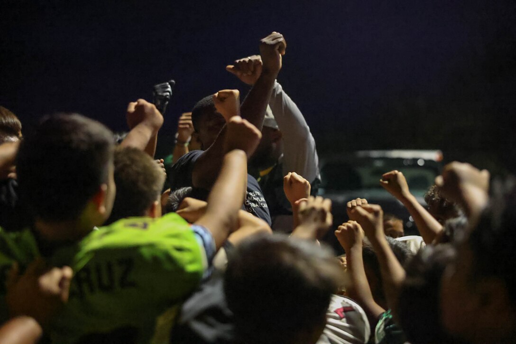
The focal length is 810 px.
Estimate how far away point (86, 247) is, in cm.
279.3
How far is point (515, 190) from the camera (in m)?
2.519
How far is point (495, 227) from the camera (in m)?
2.501
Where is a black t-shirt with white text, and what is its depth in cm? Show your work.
Position in the image: (186, 180)
Edges: (171, 168), (268, 208)
Size in the image = √((268 - 171)² + (208 - 168)²) = 105 px
Actual size ≈ 51.0 cm
Distance from the camera = focal length · actual size / size in the image = 810 · 51.0 / 105 = 393.4 cm
